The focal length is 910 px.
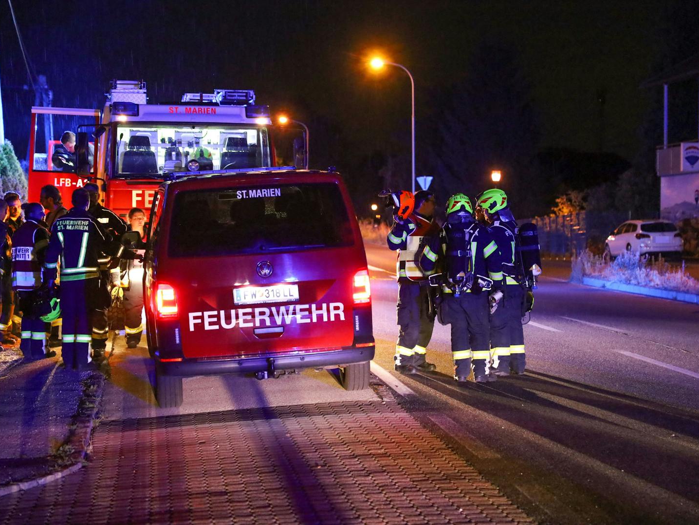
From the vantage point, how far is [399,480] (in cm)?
571

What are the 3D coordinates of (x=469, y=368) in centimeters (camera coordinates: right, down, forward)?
(116, 102, 884)

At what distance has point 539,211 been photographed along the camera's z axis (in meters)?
55.8

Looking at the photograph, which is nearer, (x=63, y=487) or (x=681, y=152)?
(x=63, y=487)

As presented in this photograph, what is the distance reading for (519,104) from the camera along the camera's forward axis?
5552cm

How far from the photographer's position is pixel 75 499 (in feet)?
18.2

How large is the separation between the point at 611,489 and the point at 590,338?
7.08 meters

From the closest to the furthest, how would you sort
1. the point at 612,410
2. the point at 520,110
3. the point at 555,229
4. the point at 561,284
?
the point at 612,410 < the point at 561,284 < the point at 555,229 < the point at 520,110

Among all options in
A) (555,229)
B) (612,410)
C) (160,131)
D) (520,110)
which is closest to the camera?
(612,410)

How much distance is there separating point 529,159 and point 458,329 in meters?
48.9

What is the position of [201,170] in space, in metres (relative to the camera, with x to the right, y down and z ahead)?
(-2.14, -1.33, 13.19)

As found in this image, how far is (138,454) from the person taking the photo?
259 inches

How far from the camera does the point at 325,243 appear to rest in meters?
7.52

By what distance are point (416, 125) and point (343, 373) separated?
5645 centimetres

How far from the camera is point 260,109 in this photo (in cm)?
1406

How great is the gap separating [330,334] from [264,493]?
220 cm

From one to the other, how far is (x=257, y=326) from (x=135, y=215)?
4635 mm

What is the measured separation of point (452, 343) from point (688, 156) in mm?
25185

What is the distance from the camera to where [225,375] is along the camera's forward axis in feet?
30.8

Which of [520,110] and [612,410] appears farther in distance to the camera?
[520,110]

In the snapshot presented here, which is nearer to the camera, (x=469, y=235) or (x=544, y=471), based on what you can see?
(x=544, y=471)

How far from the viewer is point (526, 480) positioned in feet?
18.7

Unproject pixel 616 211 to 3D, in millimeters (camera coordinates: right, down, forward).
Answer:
(12631, -2418, 43308)
